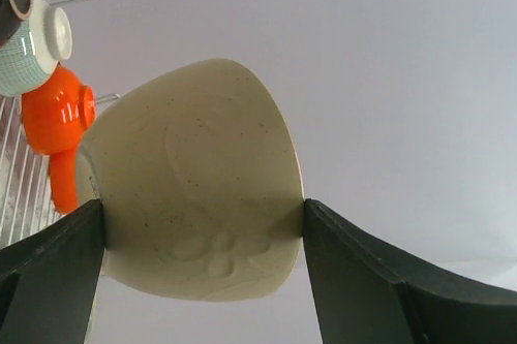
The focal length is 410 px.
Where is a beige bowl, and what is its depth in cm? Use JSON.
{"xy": [190, 160], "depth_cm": 13.7}
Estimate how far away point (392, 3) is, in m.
0.596
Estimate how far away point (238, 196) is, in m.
0.137
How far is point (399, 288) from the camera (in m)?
0.072
